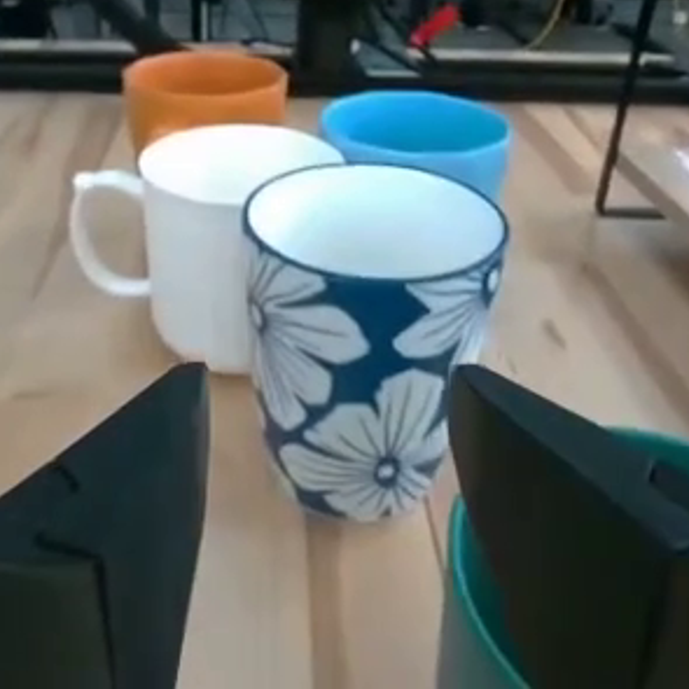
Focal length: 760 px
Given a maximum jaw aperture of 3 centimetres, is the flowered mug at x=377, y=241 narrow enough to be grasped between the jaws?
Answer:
No
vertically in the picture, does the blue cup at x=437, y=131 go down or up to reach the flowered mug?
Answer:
Down
